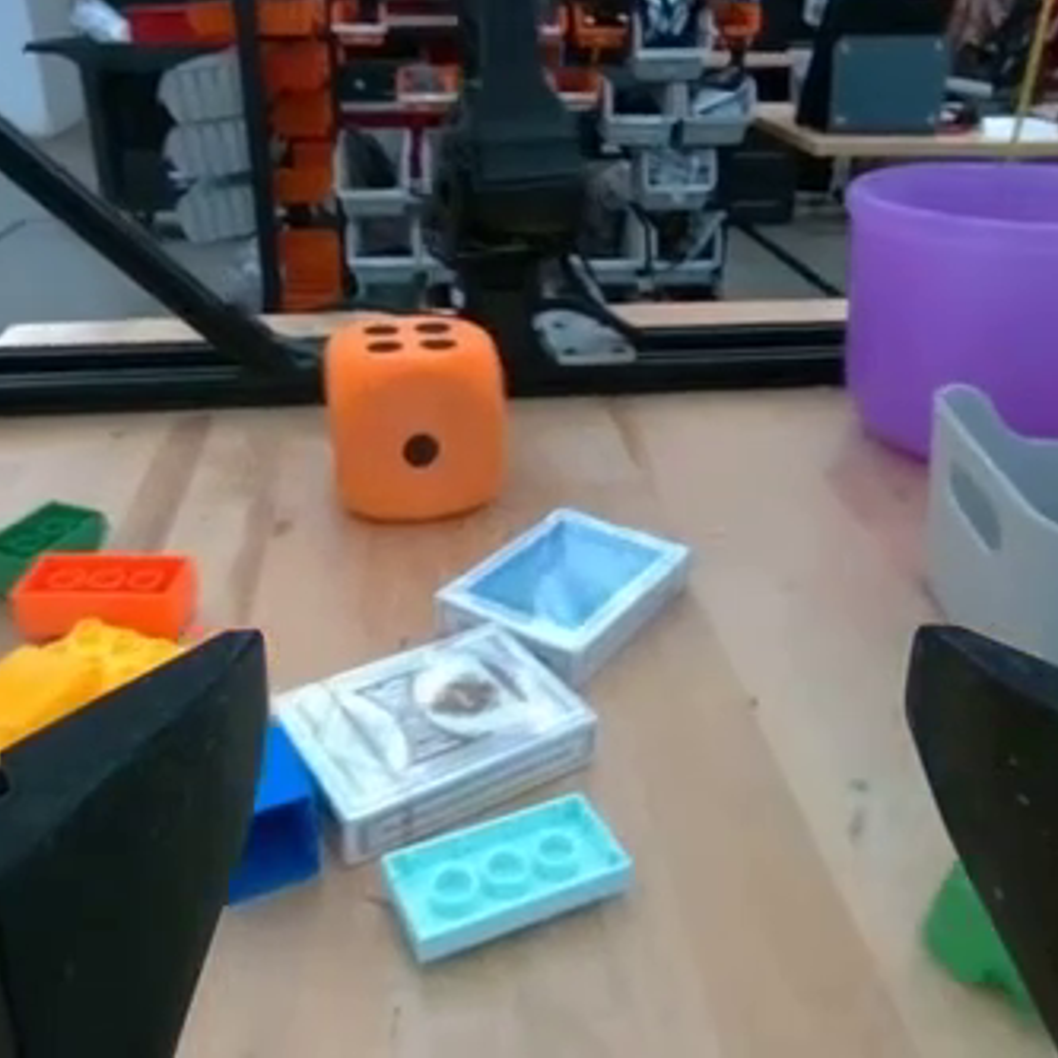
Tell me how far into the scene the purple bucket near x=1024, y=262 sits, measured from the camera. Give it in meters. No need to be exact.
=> Roughly 0.47 meters.
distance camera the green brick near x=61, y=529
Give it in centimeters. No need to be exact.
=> 44 centimeters, roughly.
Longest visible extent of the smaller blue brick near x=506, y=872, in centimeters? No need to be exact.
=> It's about 7 centimeters long.
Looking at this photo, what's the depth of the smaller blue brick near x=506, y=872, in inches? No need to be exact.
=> 12 inches, roughly.
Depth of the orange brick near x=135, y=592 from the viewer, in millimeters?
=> Approximately 402 millimeters.
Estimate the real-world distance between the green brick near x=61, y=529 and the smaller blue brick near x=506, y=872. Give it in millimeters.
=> I'd say 261 millimeters.
